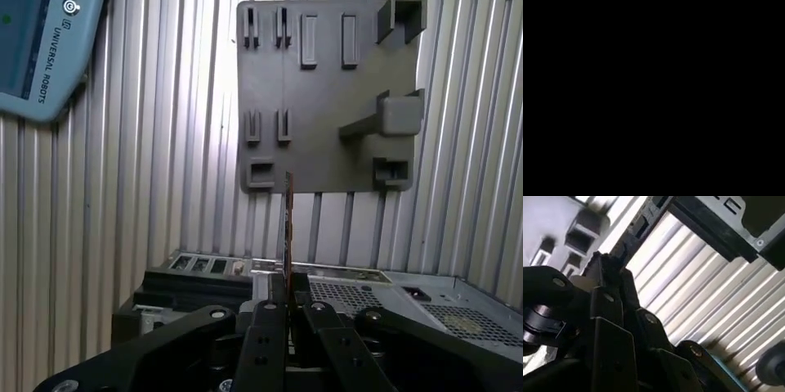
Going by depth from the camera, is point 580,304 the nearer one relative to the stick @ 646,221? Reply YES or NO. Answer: YES.
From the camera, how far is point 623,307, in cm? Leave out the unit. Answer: 13.1
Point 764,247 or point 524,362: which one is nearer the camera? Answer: point 764,247
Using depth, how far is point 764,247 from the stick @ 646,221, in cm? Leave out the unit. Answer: 11.0
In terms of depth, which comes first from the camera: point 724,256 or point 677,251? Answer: point 724,256
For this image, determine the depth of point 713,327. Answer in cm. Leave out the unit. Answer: 46.8
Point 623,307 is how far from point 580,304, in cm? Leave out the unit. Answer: 2.4
